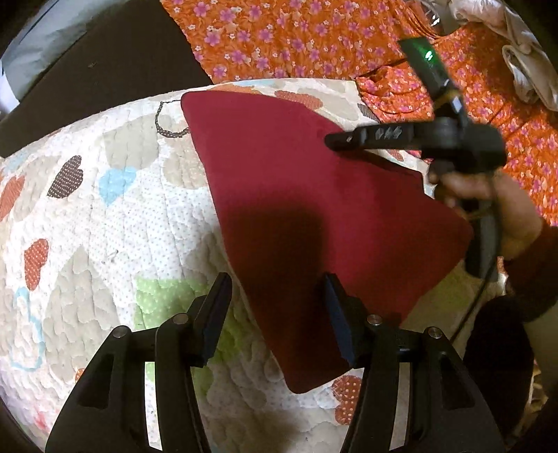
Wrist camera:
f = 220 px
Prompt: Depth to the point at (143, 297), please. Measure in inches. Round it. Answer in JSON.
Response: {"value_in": 5}

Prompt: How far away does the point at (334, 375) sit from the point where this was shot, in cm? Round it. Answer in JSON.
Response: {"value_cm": 10}

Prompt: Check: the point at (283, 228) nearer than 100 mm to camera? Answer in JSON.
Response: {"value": false}

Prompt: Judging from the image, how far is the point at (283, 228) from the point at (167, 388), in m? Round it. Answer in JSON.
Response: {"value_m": 0.11}

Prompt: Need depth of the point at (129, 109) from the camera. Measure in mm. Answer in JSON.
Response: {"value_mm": 257}

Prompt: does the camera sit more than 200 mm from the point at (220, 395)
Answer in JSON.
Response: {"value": false}

